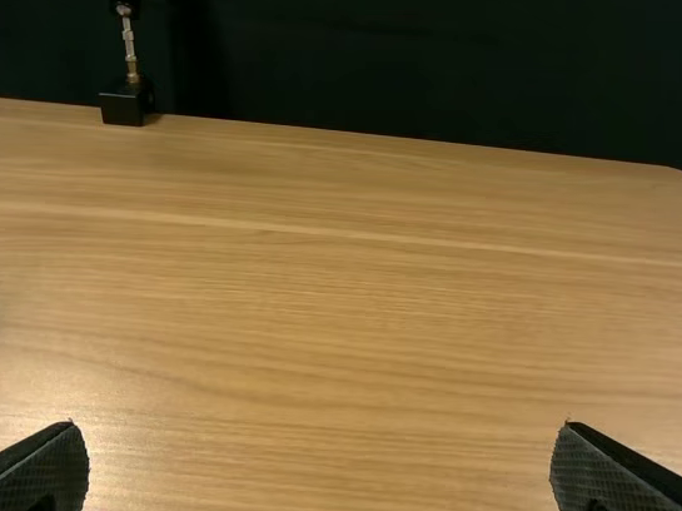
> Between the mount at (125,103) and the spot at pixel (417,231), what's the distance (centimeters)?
Around 35.9cm, point to point.
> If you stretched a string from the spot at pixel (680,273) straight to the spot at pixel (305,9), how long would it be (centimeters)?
approx 52.6cm
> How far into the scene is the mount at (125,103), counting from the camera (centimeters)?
It's about 53.9cm away.
